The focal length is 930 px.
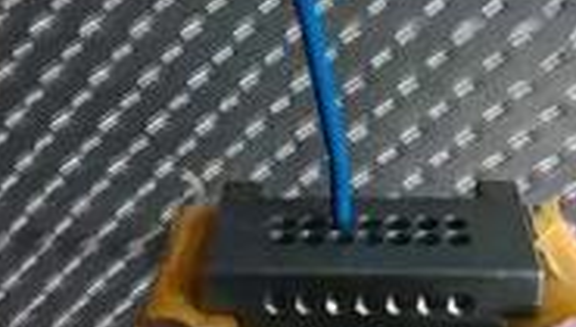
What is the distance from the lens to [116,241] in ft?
1.321

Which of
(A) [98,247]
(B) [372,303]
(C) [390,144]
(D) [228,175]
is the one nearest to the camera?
(B) [372,303]

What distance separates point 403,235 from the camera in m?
0.118

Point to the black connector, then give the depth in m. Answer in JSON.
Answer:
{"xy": [372, 253], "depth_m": 0.115}

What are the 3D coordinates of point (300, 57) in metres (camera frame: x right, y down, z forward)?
(0.005, -0.039, 0.343)

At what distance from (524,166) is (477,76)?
40mm

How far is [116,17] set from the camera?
352 millimetres

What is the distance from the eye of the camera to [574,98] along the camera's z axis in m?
0.326

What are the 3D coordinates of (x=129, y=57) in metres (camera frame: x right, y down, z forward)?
(-0.060, -0.040, 0.359)

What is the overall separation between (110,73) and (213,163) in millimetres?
53

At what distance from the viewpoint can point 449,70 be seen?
332 mm

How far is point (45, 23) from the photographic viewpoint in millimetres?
361

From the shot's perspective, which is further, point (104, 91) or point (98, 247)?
point (98, 247)

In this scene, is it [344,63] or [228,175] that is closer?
[344,63]

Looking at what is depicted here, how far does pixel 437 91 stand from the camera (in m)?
0.337

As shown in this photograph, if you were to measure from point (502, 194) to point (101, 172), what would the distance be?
0.931ft

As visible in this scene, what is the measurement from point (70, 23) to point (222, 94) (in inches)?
2.49

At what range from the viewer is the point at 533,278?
111 mm
